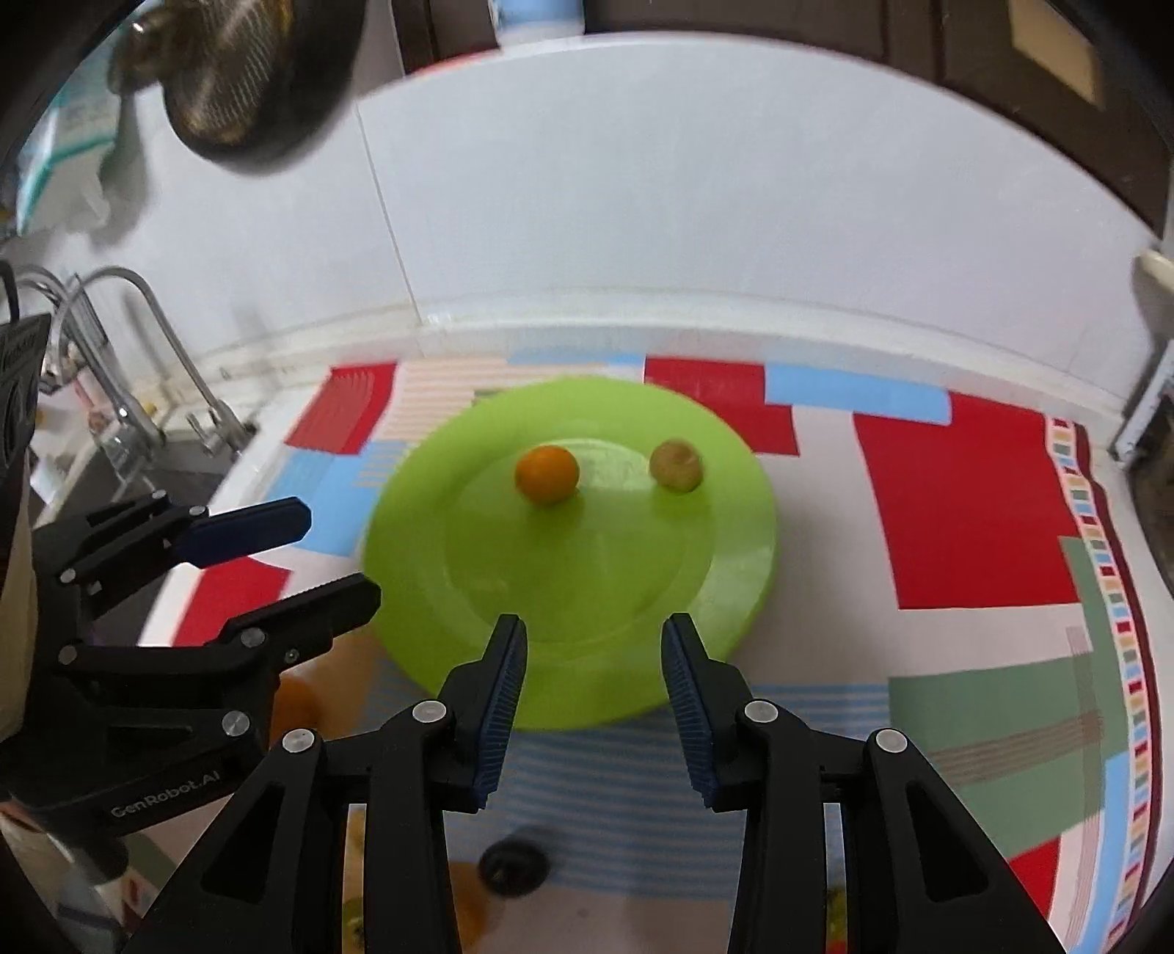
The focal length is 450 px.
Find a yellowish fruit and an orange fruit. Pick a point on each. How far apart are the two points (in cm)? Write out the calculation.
Yellowish fruit: pixel (674, 465), depth ≈ 23.7 cm
Orange fruit: pixel (544, 475), depth ≈ 24.1 cm
Offset across the image ≈ 7.0 cm
Depth offset = 24.1 − 23.7 = 0.4 cm
Distance = √(offset across the image² + depth offset²) = √(7.0² + 0.4²) = 7.0 cm
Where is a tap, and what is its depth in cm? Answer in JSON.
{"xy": [226, 425], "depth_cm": 33.4}
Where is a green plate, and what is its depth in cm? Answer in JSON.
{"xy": [593, 571], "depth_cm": 22.2}
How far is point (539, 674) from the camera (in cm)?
18.5
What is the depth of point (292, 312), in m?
0.336
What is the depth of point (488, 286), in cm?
30.4
